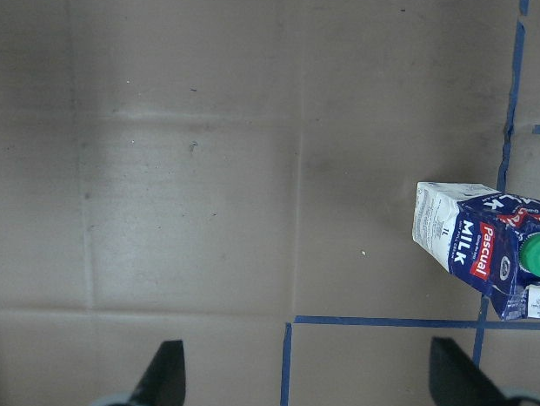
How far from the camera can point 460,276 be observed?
354 mm

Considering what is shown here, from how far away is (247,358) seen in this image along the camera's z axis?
0.513 m

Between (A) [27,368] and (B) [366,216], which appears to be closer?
(B) [366,216]

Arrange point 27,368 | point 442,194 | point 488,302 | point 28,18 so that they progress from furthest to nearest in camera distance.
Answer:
point 27,368, point 488,302, point 28,18, point 442,194

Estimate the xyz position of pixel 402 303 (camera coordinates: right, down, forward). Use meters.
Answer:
(0.163, 0.124, 0.493)

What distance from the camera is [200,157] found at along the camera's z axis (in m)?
0.464

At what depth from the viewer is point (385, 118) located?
1.475ft

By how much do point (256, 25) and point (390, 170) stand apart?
219mm

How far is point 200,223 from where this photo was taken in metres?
0.480

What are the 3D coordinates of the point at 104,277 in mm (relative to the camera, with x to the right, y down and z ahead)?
(-202, 91, 496)

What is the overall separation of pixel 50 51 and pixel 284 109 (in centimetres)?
26.6

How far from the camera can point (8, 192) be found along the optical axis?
478 millimetres

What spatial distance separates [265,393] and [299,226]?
0.227 m

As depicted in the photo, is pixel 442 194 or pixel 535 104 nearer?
pixel 442 194

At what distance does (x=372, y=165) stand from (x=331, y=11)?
0.566ft

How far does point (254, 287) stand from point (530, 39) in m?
0.418

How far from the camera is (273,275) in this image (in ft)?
1.609

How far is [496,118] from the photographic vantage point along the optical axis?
446 mm

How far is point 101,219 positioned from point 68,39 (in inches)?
7.99

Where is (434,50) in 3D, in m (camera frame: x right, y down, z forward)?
(0.179, -0.167, 0.434)

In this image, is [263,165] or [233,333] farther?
[233,333]

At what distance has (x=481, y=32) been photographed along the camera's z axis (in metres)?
0.428

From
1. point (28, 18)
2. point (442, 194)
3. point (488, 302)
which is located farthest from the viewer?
point (488, 302)
